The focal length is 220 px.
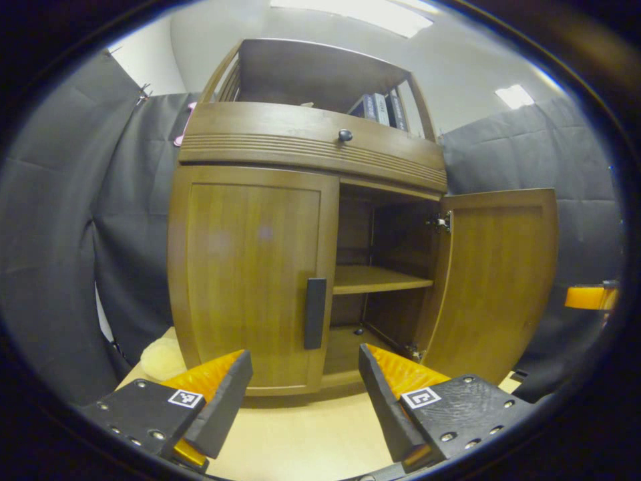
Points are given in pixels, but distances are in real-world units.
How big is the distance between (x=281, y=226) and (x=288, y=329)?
21.6 centimetres

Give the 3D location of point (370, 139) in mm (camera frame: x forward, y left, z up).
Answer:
(396, -108, 239)

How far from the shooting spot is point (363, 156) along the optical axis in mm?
390

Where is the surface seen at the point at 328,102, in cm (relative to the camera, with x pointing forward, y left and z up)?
(74.8, -4.7, 67.9)

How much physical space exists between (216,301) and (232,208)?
0.182m

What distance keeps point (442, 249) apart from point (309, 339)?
374 mm

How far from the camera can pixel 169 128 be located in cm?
72.2

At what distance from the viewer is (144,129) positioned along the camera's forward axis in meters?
0.662

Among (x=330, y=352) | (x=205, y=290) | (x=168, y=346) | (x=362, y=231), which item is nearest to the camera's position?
(x=205, y=290)

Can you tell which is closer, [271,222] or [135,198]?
[271,222]

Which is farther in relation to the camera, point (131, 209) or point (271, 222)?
point (131, 209)

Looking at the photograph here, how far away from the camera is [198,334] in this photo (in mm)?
313

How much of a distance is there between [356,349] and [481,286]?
0.478 m

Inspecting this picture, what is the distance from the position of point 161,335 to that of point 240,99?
129.1 centimetres

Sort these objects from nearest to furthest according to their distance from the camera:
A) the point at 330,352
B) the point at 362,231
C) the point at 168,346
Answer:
the point at 168,346, the point at 330,352, the point at 362,231

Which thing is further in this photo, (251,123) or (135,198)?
(135,198)

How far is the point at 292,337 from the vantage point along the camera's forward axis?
0.370 metres

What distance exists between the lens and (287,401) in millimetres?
458

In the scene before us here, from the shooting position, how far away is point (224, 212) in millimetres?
317

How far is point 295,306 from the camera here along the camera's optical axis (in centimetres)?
36.6

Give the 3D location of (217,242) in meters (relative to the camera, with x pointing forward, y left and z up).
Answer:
(0.317, 0.166, -0.004)

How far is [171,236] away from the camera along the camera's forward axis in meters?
0.287

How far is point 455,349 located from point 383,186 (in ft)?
1.485
